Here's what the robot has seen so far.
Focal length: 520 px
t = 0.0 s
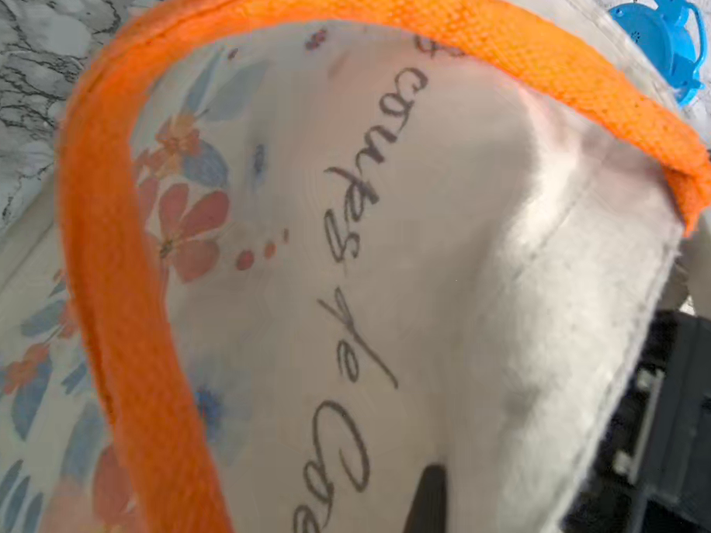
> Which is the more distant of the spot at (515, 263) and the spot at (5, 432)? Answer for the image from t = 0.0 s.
The spot at (5, 432) is farther.
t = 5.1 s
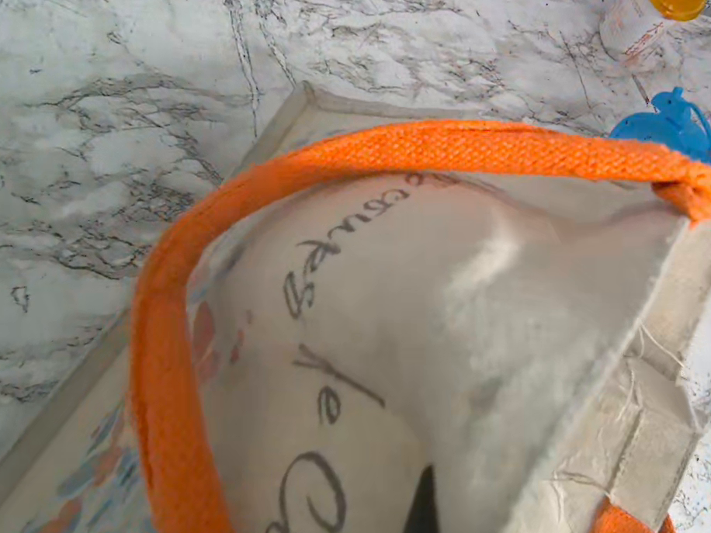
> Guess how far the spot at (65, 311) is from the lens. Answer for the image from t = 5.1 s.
0.353 m or so.
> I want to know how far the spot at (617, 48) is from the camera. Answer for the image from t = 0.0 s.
Around 0.117 m.
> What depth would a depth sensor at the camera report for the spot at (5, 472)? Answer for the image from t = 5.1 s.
Estimated at 0.302 m.
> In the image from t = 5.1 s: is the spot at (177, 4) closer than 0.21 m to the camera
Nope.
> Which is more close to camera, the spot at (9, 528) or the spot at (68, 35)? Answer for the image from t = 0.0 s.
I'd say the spot at (9, 528).
